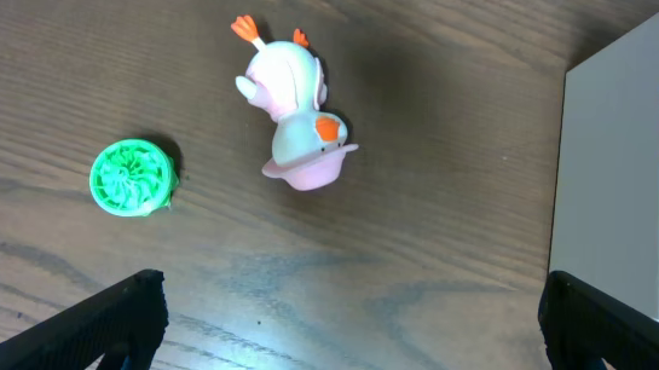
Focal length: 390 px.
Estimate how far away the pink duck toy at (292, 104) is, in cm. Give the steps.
Real size: about 10.1 cm
Endpoints: (274, 43), (318, 186)
Size in pixels = sqrt((318 - 274)^2 + (186 - 43)^2) = 150 px
Depth = focal length * real size / size in pixels = 390 * 10.1 / 150 = 26.3 cm
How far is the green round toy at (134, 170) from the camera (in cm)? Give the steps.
Real size: about 5.1 cm
Endpoints: (134, 139), (134, 215)
Size in pixels = 215 - 139 = 76 px
Depth = focal length * real size / size in pixels = 390 * 5.1 / 76 = 26.2 cm
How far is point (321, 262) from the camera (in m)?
0.284
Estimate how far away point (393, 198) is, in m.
0.299
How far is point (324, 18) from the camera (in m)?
0.326
